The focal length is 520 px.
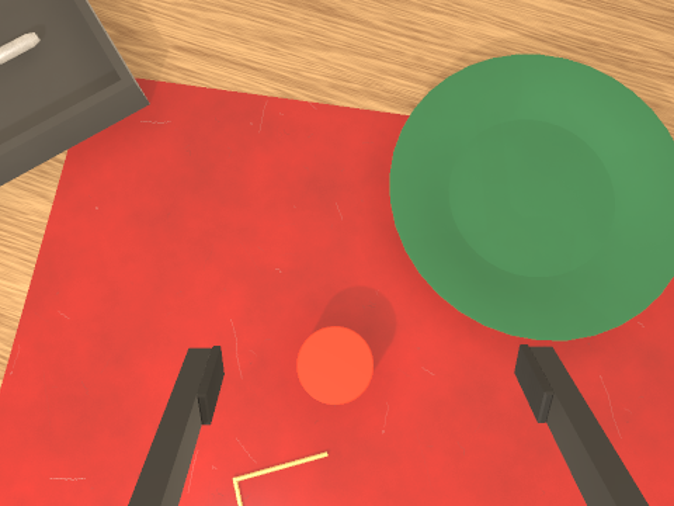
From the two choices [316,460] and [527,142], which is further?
[527,142]

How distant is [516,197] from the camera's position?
0.406 m

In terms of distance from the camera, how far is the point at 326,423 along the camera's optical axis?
1.222 feet

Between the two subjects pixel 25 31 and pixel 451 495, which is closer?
pixel 451 495

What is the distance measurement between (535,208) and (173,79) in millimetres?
310

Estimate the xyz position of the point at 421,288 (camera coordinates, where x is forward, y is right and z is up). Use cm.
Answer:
(39.4, 6.4, -2.7)

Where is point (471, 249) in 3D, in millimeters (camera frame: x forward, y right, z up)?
(396, 102, 3)

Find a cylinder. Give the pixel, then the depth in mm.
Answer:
(334, 364), 354 mm

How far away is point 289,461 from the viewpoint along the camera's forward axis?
1.203 feet

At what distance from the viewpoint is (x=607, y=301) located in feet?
1.236

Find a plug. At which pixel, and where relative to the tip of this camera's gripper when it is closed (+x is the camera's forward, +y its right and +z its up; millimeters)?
[3, 54], offset (286, -279, 189)

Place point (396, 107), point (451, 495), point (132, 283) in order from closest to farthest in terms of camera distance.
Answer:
point (451, 495) → point (132, 283) → point (396, 107)

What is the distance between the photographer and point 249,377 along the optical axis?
0.379 metres

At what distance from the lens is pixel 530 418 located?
0.374 m

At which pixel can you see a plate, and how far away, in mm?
[541,197], 406 mm

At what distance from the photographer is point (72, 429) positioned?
371 mm

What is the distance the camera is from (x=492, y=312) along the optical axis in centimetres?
37.3

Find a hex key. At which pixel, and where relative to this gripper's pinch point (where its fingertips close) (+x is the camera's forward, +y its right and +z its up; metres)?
(271, 470), offset (0.226, -0.054, -0.123)

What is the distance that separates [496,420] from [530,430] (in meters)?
0.024

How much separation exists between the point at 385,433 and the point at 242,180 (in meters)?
0.219

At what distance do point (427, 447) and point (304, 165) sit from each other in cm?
23.1
